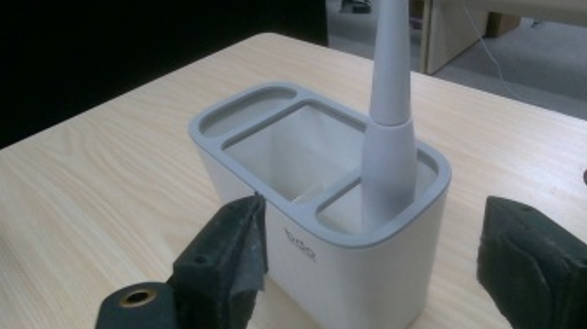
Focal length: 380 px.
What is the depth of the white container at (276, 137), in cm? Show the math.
Physical size ≈ 16.8 cm
Edges: (236, 96), (427, 287)
Size in pixels = √((427 − 236)² + (287 − 96)²) = 270 px
Distance = focal length × physical size / size in pixels = 380 × 16.8 / 270 = 23.6 cm
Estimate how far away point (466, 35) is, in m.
1.791
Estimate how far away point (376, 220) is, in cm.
17.2
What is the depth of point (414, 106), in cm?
42.7
